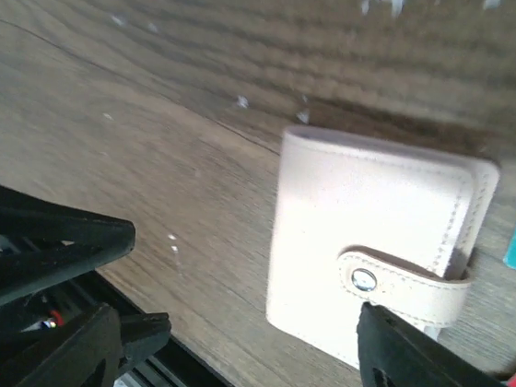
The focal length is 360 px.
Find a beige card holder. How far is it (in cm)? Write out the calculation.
Position in the image: (377, 224)
Endpoints: (273, 234), (466, 272)
Size in the image = sqrt((466 - 273)**2 + (272 - 234)**2) = 197 px
Physical size ~ 7.9 cm
Distance from the camera = focal length * physical size / size in the image = 360 * 7.9 / 197 = 14.4 cm
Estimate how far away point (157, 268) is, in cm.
26.7
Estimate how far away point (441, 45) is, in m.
0.12
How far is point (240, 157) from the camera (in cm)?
18.7
